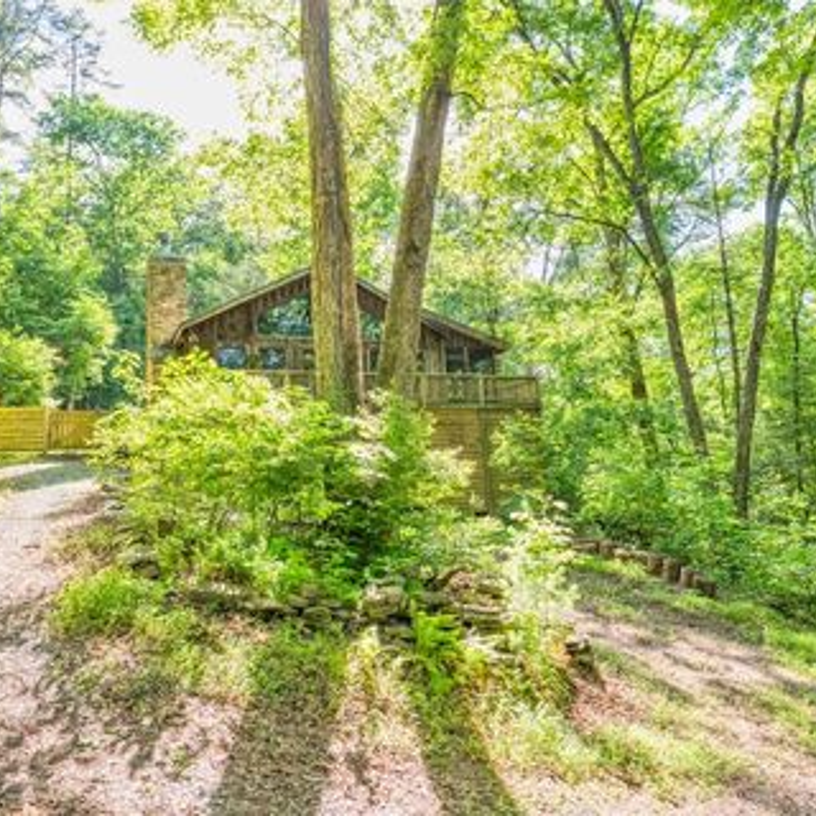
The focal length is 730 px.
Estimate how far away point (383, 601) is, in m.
4.996
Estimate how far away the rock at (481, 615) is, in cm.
508.6
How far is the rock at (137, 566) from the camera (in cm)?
529.3
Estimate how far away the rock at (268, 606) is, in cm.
480.1
